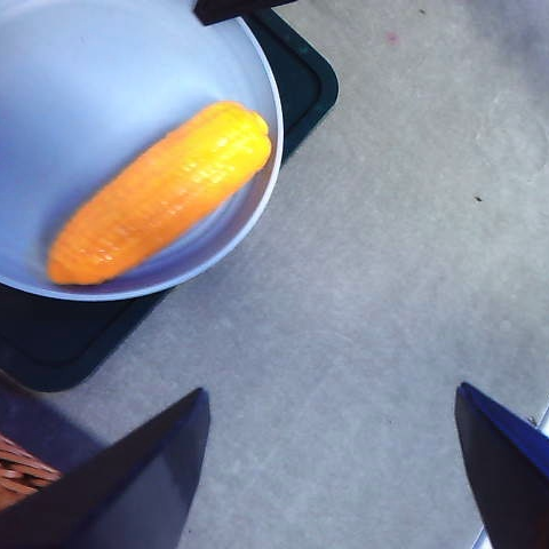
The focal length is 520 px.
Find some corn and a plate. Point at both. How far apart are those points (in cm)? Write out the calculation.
Corn: pixel (160, 192), depth ~ 26.0 cm
Plate: pixel (29, 93), depth ~ 28.4 cm
Gap across the image ~ 9.9 cm
Depth gap = 28.4 - 26.0 = 2.4 cm
Distance = sqrt(gap across the image**2 + depth gap**2) = sqrt(9.9**2 + 2.4**2) = 10.2 cm
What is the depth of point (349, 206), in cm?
34.8
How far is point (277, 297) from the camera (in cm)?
32.1
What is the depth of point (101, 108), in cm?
29.5
